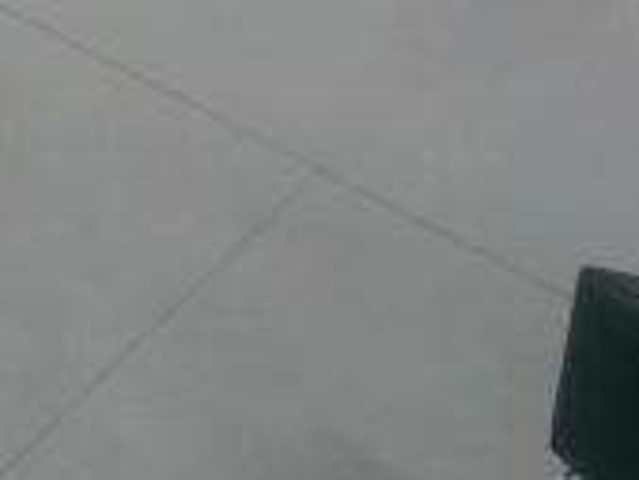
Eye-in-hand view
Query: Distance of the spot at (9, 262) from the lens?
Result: 0.155 meters.
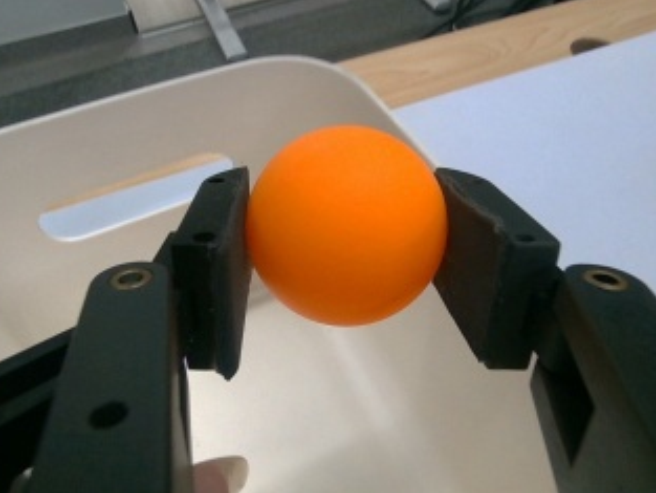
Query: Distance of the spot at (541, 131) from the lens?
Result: 0.369 meters.
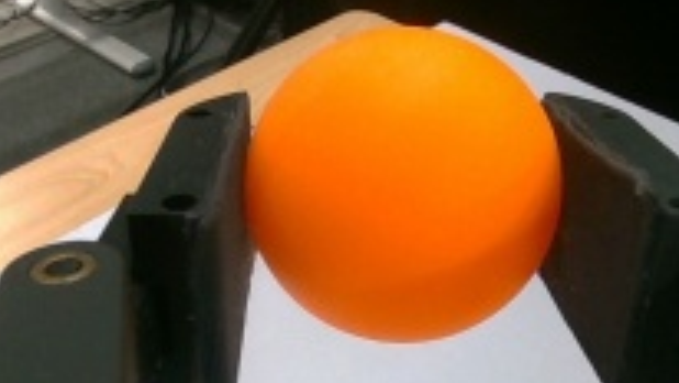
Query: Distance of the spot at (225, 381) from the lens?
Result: 0.088 meters.
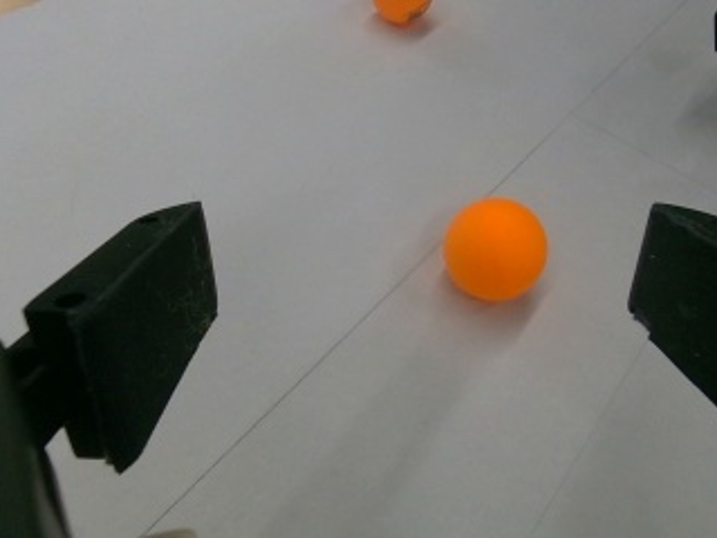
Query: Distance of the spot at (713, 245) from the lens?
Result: 0.072 meters.
